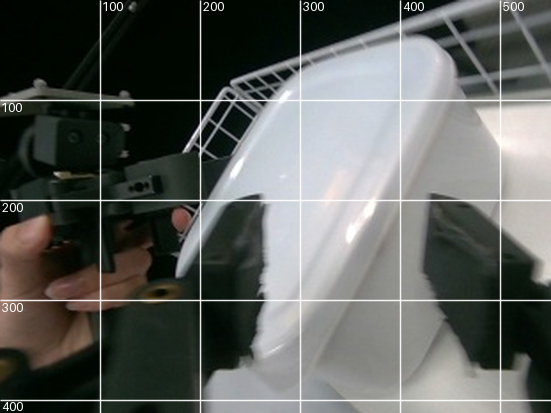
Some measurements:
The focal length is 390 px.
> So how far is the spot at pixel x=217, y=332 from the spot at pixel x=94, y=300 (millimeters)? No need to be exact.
255 mm
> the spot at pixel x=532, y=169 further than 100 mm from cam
yes
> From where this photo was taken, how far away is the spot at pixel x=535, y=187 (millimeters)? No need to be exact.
317 mm
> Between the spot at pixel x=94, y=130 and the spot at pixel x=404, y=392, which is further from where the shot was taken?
the spot at pixel x=404, y=392
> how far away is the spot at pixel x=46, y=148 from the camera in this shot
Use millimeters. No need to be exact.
247 mm
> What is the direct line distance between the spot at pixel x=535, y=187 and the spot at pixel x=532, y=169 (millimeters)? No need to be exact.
19 mm
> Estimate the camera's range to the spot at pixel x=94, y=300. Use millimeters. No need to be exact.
304 mm
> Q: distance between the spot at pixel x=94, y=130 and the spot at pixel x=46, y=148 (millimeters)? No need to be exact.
32 mm
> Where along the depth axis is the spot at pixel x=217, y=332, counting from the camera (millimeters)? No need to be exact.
84 mm
